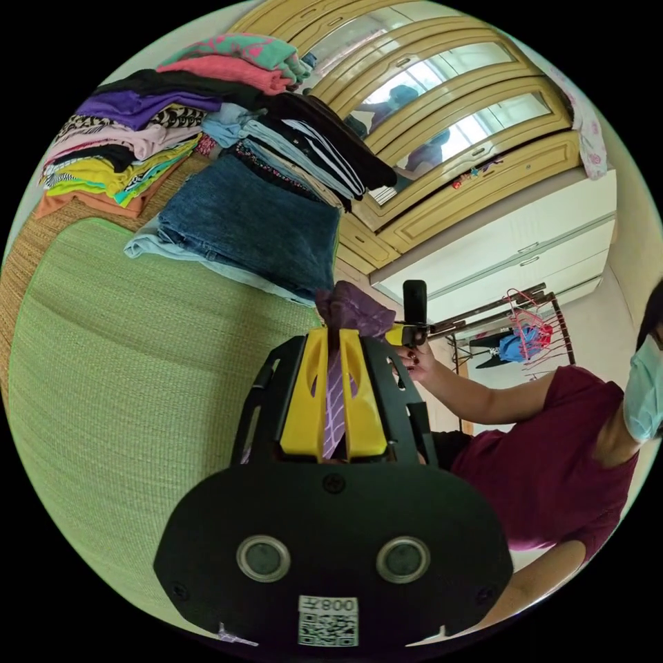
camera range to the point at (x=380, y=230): 163.5 cm
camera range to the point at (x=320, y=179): 68.5 cm
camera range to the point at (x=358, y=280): 223.6 cm
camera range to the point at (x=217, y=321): 47.8 cm
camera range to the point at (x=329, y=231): 70.5 cm
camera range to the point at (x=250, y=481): 4.6 cm
